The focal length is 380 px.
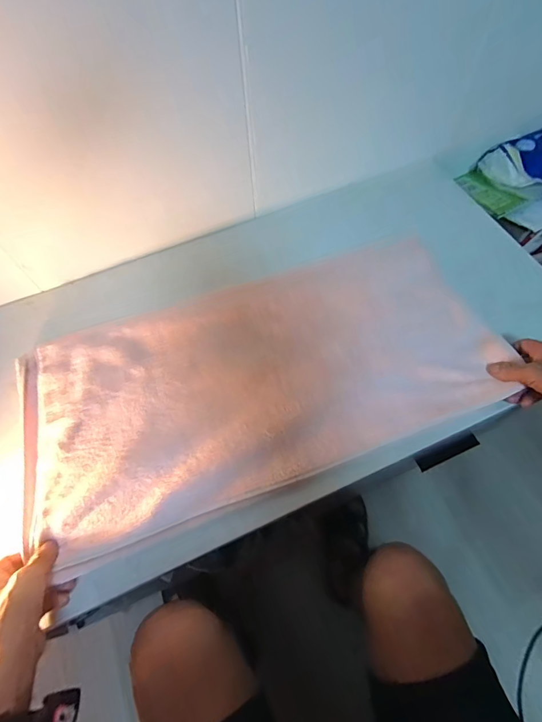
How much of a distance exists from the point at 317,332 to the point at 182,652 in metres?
0.423

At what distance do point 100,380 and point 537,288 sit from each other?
26.92 inches

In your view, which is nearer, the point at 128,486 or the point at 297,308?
the point at 128,486

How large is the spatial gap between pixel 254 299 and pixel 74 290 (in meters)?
0.321

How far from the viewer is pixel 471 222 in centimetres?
67.2

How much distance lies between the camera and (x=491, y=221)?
689mm

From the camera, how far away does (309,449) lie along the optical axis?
0.498m

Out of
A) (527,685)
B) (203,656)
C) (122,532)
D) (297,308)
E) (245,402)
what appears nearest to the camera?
(203,656)

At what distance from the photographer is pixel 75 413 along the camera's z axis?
1.679 feet

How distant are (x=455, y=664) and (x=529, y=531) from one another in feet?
2.011

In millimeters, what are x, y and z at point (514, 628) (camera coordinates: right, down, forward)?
(510, 559, 789)

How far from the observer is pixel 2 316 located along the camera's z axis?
0.600 m

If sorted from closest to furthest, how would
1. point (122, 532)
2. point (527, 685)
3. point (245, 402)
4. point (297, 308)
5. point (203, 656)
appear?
point (203, 656), point (122, 532), point (245, 402), point (297, 308), point (527, 685)

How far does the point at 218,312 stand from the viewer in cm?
58.0

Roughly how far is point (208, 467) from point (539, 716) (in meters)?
0.838

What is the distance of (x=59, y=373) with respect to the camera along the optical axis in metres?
0.544

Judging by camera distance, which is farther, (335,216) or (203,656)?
(335,216)

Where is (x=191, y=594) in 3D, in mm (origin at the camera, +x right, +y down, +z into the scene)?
(-164, 485, 783)

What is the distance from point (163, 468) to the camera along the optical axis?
1.570ft

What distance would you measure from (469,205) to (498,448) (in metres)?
0.570

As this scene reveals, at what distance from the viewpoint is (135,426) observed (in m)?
0.507

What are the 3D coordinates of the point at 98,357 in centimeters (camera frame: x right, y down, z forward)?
(-25.1, -0.5, 54.8)
